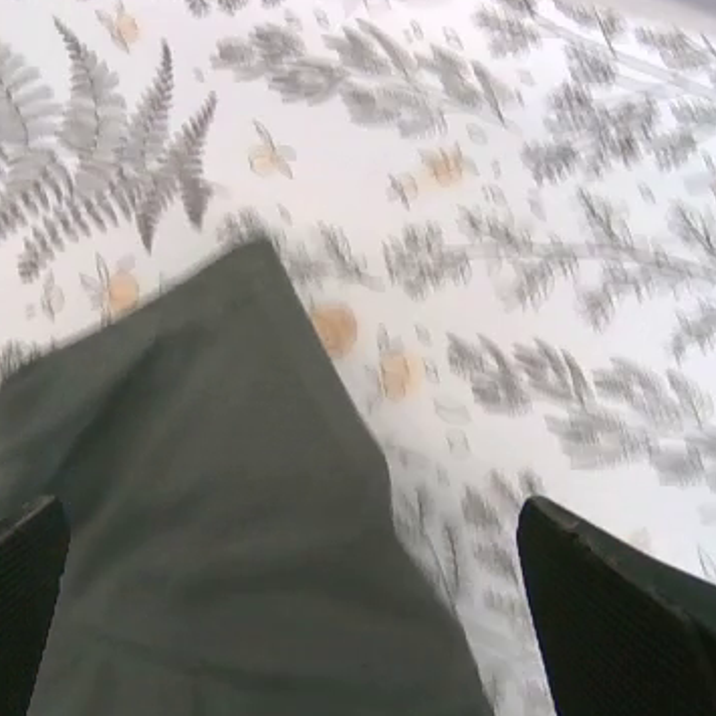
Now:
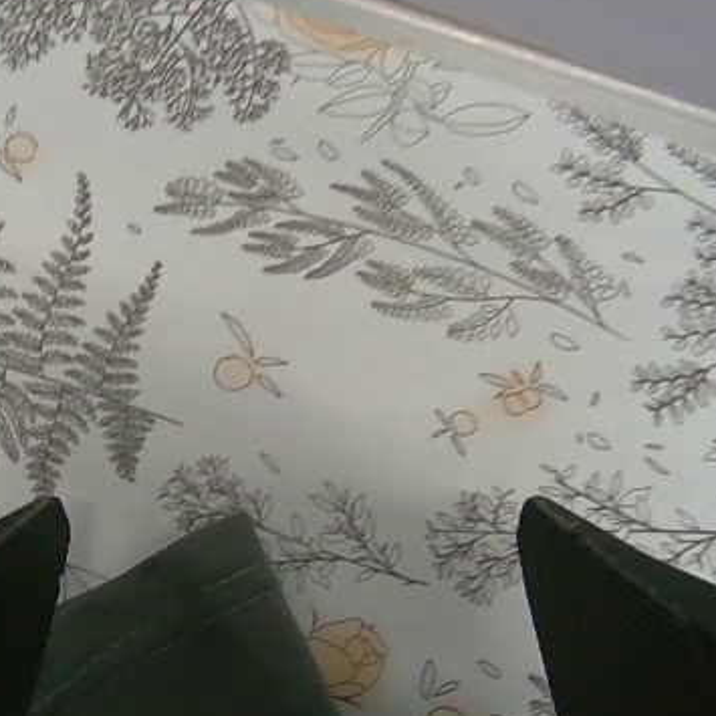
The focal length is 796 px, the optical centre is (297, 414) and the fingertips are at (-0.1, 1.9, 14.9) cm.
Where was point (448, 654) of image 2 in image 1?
[396, 322]
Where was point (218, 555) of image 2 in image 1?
[250, 260]
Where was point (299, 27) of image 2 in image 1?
out of view
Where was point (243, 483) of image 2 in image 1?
[267, 222]
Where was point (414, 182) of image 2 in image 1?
[379, 37]
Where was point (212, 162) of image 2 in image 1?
[248, 33]
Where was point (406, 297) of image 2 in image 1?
[373, 112]
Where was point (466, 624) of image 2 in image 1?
[408, 304]
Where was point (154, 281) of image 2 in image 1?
[212, 106]
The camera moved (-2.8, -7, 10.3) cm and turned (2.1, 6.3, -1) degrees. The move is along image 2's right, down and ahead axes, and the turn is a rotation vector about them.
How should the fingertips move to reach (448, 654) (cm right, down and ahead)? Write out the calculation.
Same point in image 1: (396, 322)
Lens distortion: small
Without the rotation = (396, 322) rotated by (-2.1, -6.3, 1) degrees = (309, 353)
Parallax in y = 353 - 654 = -301 px
Pixels from centre = 353 - 414 = -61 px
Depth = (focal length * move down - pixels from centre * move ahead) / parallax = (796 * (-7) - (-61) * 10.3) / (-301) = (-5572 - (-628.3)) / (-301) = -4943.7 / (-301) = 16.4 cm
Right of the camera = (x - centre x) * depth / focal length = (448 - 297) * 16.4 / 796 = 3.1 cm
Down from the camera = (y - centre y) * depth / focal length = (654 - 414) * 16.4 / 796 = 4.9 cm
Offset = (right, down, depth) - fingertips = (3.1, 4.9, 16.4) - (-0.1, 1.9, 14.9) = (3.2, 3.0, 1.5) cm
Would the fingertips close on that exact spot? no
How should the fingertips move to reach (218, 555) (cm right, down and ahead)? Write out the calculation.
Same point in image 1: (250, 260)
Lens distortion: small
Without the rotation = (250, 260) rotated by (-2.1, -6.3, 1) degrees = (164, 287)
Parallax in y = 287 - 555 = -268 px
Pixels from centre = 287 - 414 = -127 px
Depth = (focal length * move down - pixels from centre * move ahead) / parallax = (796 * (-7) - (-127) * 10.3) / (-268) = (-5572 - (-1308.1)) / (-268) = -4263.9 / (-268) = 15.9 cm
Right of the camera = (x - centre x) * depth / focal length = (218 - 297) * 15.9 / 796 = -1.6 cm
Down from the camera = (y - centre y) * depth / focal length = (555 - 414) * 15.9 / 796 = 2.8 cm
Offset = (right, down, depth) - fingertips = (-1.6, 2.8, 15.9) - (-0.1, 1.9, 14.9) = (-1.5, 0.9, 1.0) cm
Would the fingertips close on that exact spot? maybe
